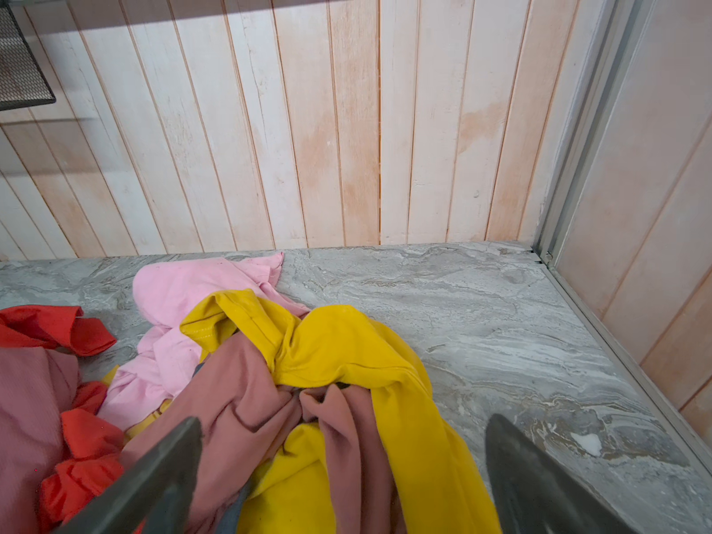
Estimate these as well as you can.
Operator: checking depth order, the point at <451, 340> or the point at <366, 89> nearer the camera?
Robot: The point at <451, 340>
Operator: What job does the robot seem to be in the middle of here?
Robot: Handling or sorting a pile of clothes
Operator: Need the farther of the point at <230, 205> and the point at <256, 411> from the camera.
Robot: The point at <230, 205>
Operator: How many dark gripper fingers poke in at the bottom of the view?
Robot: Two
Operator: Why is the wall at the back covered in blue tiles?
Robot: It isn't; it has pale wood-look panels
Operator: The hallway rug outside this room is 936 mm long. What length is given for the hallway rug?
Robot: 936 mm
Operator: What's the distance from my viewpoint to the dusty-rose garment at <240, 406> (centimeters)?
Robot: Around 23.0 cm
Operator: Tell me which of the point at <562, 229> and the spot at <352, 341> sits nearer to the lens.
Robot: The spot at <352, 341>
